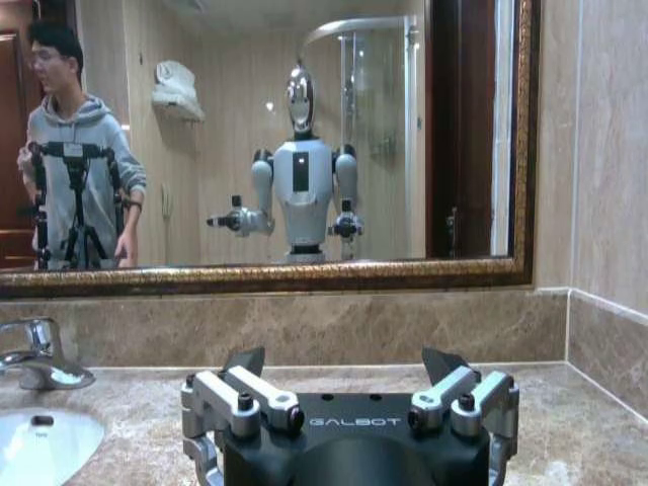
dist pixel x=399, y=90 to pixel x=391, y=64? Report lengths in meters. Pixel x=391, y=64 lies at a distance from pixel x=399, y=90 of about 0.13 m.
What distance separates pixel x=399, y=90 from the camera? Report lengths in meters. Looking through the camera, pixel x=399, y=90 is about 1.99 m away.
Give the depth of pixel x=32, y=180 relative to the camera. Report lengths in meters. In camera coordinates, pixel x=32, y=180 has a depth of 1.25 m.
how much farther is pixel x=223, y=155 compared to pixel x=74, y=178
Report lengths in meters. The camera's distance to pixel x=223, y=155 is greater than its distance to pixel x=74, y=178 by 1.11 m.
